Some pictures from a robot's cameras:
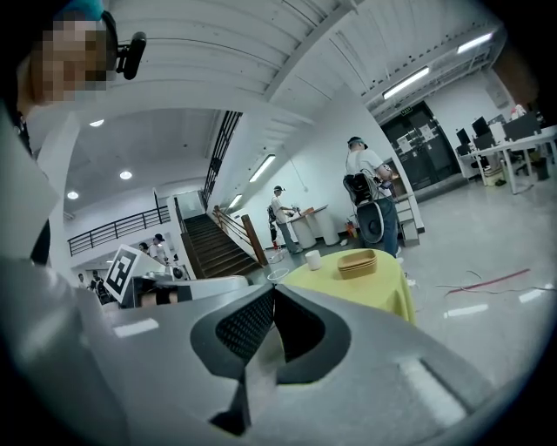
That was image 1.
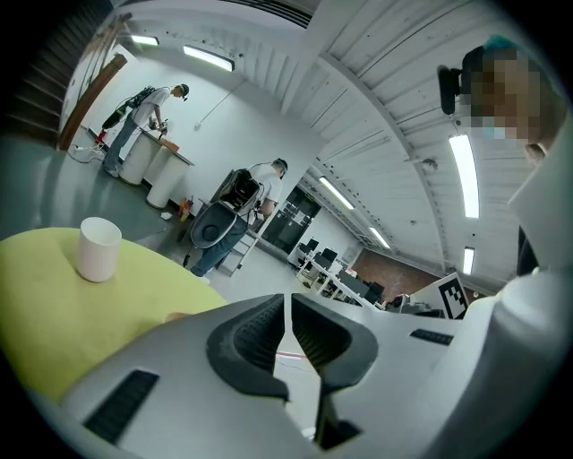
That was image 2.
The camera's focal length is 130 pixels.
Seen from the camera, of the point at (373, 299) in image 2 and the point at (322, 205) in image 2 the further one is the point at (322, 205) in image 2.
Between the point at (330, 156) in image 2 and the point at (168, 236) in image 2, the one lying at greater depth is the point at (330, 156) in image 2.
